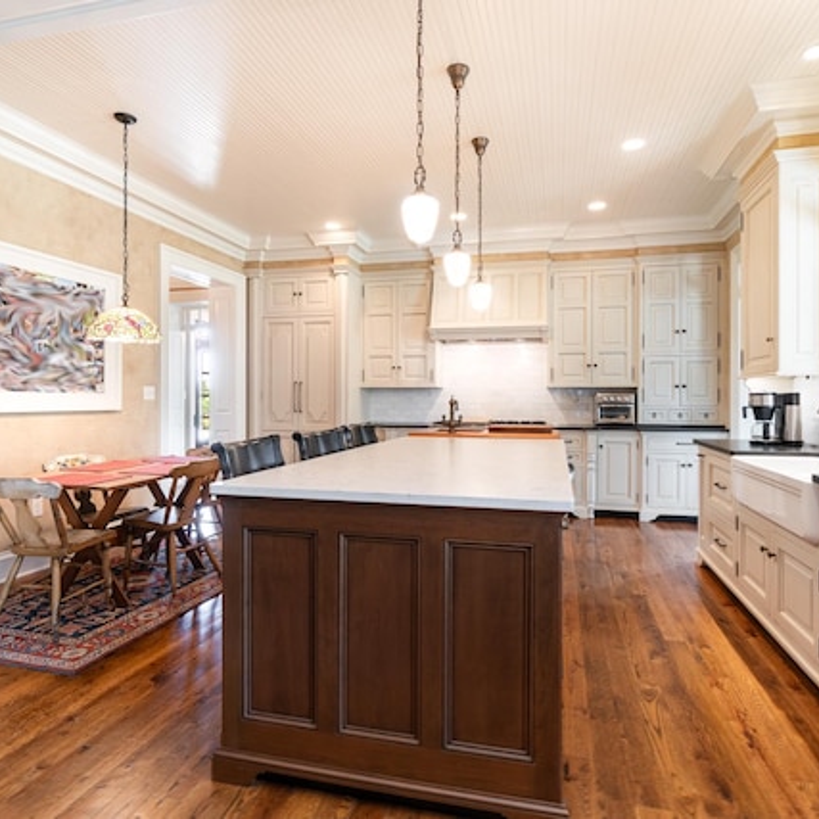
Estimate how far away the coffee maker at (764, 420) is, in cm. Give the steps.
Edge pixels: (764, 392), (764, 441)
Real size ≈ 31.0 cm
Size in the image = 441 - 392 = 49 px
Focal length ≈ 530 px
Distance from the camera = focal length · real size / size in the image = 530 · 31.0 / 49 = 335.3 cm
